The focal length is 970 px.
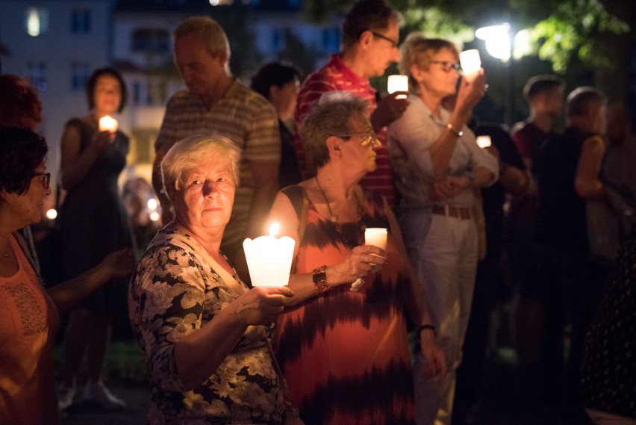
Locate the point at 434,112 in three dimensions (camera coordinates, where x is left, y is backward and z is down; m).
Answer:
(-0.76, -6.36, -0.66)

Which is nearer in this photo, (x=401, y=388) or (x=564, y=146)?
(x=401, y=388)

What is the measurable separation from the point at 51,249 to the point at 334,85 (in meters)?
2.50

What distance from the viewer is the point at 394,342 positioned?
15.8 ft

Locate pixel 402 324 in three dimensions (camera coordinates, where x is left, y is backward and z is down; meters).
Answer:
(-0.43, -4.89, 0.57)

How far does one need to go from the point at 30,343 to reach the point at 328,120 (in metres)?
1.89

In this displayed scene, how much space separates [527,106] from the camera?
24.7m

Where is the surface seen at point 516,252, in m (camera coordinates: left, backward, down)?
(-1.83, -8.91, 0.37)

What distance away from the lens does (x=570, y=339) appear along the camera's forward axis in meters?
7.48

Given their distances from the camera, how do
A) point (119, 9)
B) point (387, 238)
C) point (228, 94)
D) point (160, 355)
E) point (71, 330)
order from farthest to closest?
point (119, 9) > point (71, 330) > point (228, 94) > point (387, 238) > point (160, 355)

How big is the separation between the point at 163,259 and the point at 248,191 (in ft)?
7.27

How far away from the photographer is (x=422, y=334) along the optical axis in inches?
198

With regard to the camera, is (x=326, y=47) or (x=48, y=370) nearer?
(x=48, y=370)

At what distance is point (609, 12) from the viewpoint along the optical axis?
47.9ft

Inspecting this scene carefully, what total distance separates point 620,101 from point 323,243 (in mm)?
11047

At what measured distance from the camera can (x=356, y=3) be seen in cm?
624

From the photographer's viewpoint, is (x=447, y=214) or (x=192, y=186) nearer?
(x=192, y=186)

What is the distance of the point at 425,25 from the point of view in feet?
57.3

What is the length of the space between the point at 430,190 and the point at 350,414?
1.88 metres

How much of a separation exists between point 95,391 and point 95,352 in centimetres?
33

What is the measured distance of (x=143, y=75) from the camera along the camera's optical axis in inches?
2338

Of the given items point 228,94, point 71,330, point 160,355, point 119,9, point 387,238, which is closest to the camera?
point 160,355

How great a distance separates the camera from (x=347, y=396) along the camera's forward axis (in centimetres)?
464
